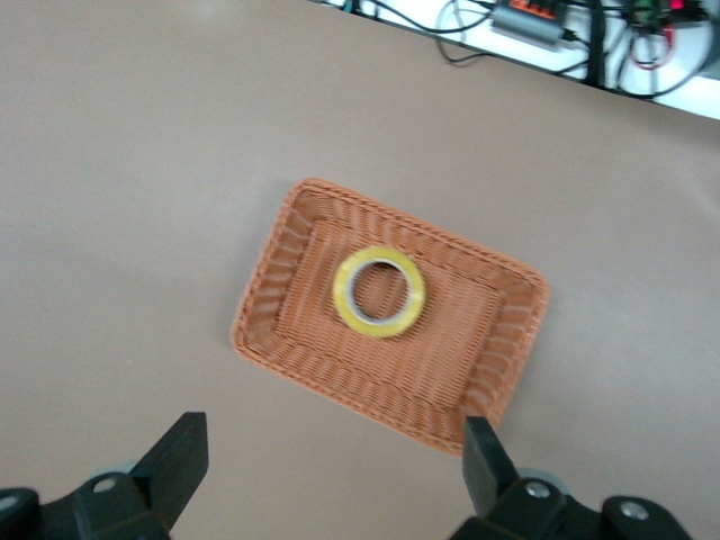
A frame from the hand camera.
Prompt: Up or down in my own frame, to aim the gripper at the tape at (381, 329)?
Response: Down.

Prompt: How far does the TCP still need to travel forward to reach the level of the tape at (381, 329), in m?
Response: 0.395 meters.

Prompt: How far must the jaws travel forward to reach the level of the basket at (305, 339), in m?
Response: 0.431 meters.

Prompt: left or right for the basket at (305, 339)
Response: Left.

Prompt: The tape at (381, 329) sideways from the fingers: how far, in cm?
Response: Right by 3.3 centimeters.

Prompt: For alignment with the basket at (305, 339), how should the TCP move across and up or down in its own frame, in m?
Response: Left by 0.070 meters / down by 0.064 meters.

